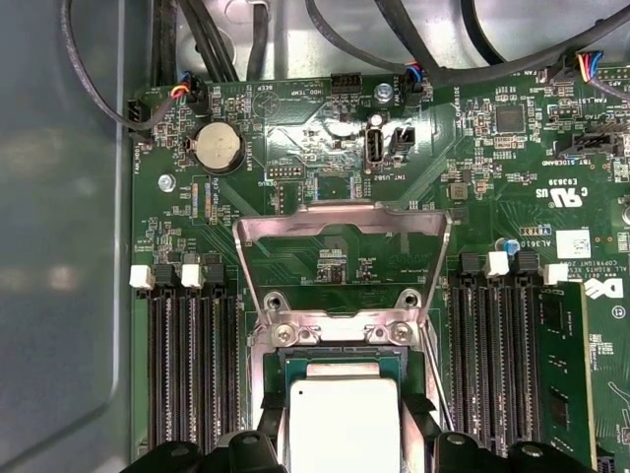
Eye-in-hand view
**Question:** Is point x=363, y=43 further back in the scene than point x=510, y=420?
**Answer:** yes

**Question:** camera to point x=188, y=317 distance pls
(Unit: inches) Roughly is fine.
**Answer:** 6 inches

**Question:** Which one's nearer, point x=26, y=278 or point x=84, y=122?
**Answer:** point x=26, y=278

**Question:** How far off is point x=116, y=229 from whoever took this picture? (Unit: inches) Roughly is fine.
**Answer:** 6 inches

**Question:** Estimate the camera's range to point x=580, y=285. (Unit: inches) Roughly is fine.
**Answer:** 5 inches

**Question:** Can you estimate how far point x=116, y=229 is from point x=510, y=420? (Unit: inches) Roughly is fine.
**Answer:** 7 inches

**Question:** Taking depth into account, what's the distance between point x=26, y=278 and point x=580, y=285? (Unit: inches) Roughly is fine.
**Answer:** 7 inches

